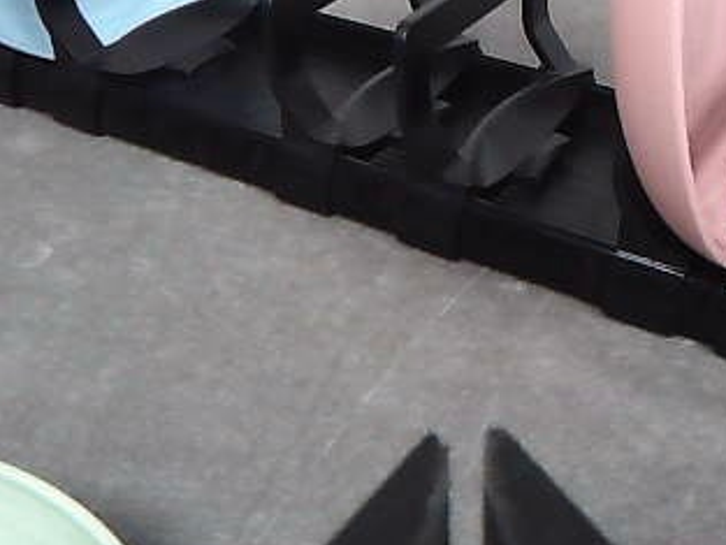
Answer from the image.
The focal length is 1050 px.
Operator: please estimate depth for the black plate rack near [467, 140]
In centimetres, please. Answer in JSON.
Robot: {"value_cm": 36.2}
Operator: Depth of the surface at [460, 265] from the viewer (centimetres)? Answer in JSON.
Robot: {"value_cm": 35.3}
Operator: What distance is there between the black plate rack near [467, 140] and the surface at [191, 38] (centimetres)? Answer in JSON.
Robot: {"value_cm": 15.6}
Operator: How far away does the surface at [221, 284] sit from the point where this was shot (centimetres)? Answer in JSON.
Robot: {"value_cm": 34.9}
